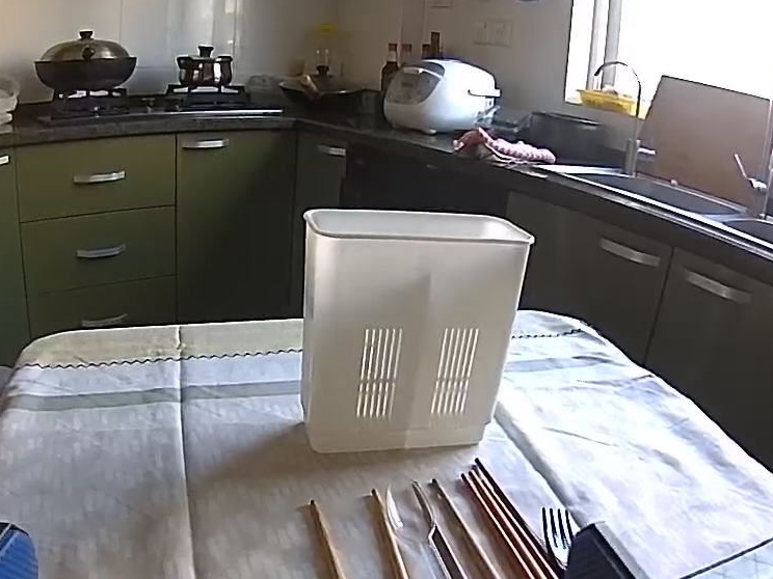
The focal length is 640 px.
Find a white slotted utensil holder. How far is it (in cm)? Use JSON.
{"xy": [412, 328], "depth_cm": 40.2}
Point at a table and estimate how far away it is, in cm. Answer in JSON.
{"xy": [138, 462], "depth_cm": 42.1}
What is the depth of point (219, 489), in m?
0.399
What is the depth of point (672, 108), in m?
1.339
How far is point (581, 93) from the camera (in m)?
1.604
